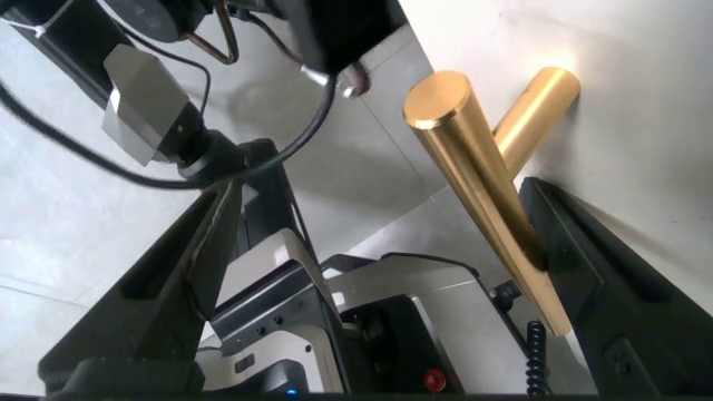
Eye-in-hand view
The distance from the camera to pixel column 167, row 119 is 16.8 inches.
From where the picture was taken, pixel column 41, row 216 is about 25.9 inches away.
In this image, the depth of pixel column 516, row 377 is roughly 20.3 inches.
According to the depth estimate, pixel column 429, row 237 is 32.1 inches from the camera.
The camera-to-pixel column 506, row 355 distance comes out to 20.6 inches.
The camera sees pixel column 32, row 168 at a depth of 23.6 inches.
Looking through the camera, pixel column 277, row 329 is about 15.8 inches away.
